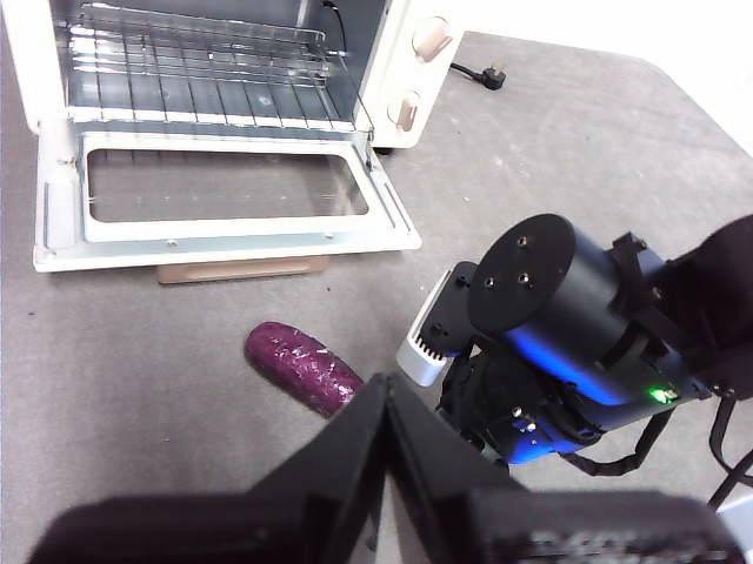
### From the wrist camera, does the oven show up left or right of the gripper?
right

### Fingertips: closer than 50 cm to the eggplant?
Yes

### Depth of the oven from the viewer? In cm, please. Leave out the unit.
48.4

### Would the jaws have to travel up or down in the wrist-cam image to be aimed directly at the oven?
up

